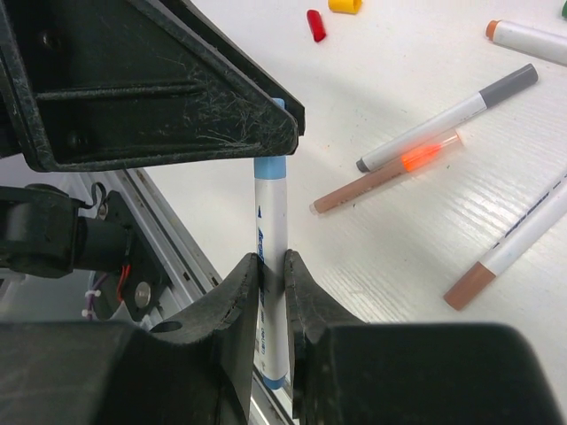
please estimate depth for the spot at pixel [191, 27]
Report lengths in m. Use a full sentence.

The camera sees the spot at pixel [191, 27] at a depth of 0.132 meters.

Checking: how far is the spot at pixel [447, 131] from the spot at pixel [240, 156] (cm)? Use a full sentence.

The distance from the spot at pixel [447, 131] to the spot at pixel [240, 156] is 17.1 centimeters.

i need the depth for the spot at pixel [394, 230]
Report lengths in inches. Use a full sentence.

From the lens, the spot at pixel [394, 230] is about 9.6 inches away.

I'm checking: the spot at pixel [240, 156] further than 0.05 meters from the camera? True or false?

True

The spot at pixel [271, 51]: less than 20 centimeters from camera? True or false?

False

